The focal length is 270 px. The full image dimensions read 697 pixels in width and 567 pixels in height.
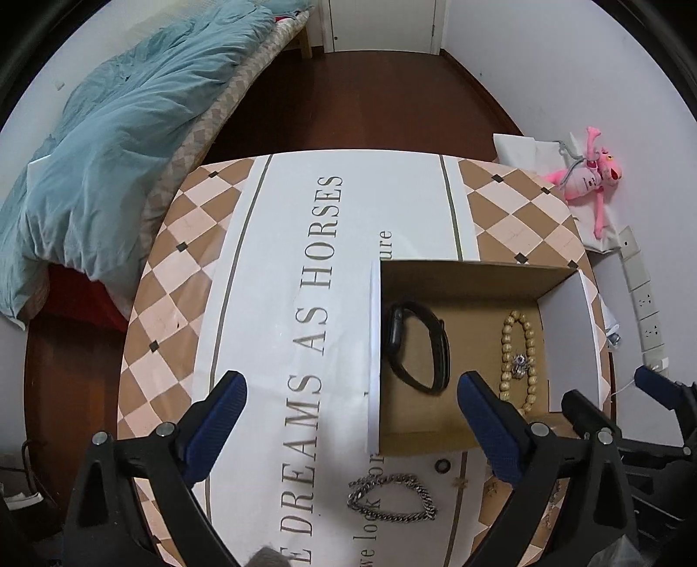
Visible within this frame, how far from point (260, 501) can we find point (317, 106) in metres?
1.458

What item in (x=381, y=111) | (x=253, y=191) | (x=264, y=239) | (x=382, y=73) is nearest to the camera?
(x=264, y=239)

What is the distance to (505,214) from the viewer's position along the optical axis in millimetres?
264

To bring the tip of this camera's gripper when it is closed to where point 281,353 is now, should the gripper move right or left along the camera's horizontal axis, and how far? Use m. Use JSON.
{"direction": "left", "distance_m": 0.058}

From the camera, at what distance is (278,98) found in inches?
45.34

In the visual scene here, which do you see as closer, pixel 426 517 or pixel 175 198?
pixel 426 517

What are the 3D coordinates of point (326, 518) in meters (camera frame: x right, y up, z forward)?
(-0.020, -0.184, 0.165)

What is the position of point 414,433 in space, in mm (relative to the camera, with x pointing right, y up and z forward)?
(52, -109, 189)

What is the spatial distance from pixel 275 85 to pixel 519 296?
5.825 feet

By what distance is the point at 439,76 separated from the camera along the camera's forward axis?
124.4 centimetres

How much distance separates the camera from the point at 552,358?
0.634ft

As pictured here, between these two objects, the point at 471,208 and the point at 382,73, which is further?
the point at 382,73

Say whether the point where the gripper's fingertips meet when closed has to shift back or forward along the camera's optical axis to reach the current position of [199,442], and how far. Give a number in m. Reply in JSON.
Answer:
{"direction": "back", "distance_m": 0.066}

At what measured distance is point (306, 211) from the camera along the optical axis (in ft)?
0.899

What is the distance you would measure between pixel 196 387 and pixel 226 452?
0.065 m

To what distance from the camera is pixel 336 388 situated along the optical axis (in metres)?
0.208

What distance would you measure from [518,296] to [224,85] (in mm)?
712

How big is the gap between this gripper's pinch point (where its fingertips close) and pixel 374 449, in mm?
50

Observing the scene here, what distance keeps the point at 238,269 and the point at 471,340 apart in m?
0.232

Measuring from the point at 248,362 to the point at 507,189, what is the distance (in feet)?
1.158

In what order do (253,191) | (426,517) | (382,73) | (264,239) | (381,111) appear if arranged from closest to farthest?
(426,517) < (264,239) < (253,191) < (381,111) < (382,73)

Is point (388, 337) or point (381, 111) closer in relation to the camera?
point (388, 337)

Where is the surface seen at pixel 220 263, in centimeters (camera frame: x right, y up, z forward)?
(-13.5, 3.5, 25.5)

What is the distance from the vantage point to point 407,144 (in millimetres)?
951

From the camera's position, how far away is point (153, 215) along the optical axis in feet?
1.073

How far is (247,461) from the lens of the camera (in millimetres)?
185

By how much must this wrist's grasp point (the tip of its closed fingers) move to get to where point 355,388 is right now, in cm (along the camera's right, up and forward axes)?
(0.4, -4.0, 7.7)
